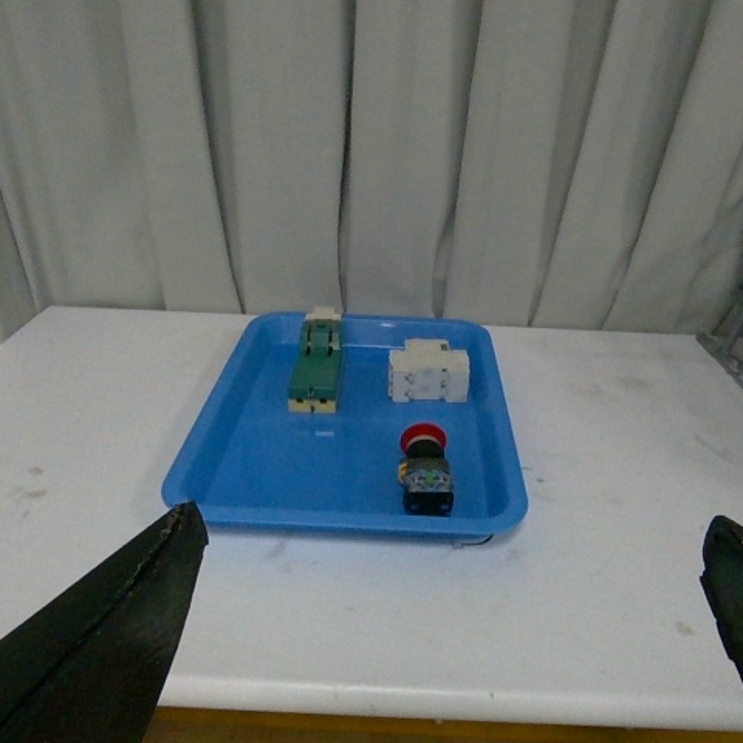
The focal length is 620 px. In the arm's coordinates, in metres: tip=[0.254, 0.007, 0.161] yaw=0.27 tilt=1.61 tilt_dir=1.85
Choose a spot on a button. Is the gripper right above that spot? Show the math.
Button: at (427, 466)
Spot straight below the gripper: below the image
Error right in the image ≈ 0.027 m
Error up in the image ≈ 0.300 m
Image right, in the arm's axes = (cos(yaw), sin(yaw)) = (cos(0.27), sin(0.27)) = (0.964, 0.267)
Image up, in the arm's axes = (-sin(yaw), cos(yaw)) = (-0.267, 0.964)
Move = error right × image right + error up × image up = 0.027 × (0.964, 0.267) + 0.300 × (-0.267, 0.964) = (-0.054, 0.296) m
Target = tip + move = (0.254, 0.007) + (-0.054, 0.296) = (0.200, 0.303) m
Length of the move = √((-0.054)² + 0.296²) = 0.301 m
Lined up (within 0.02 m)? 0.301 ≥ 0.02, so no
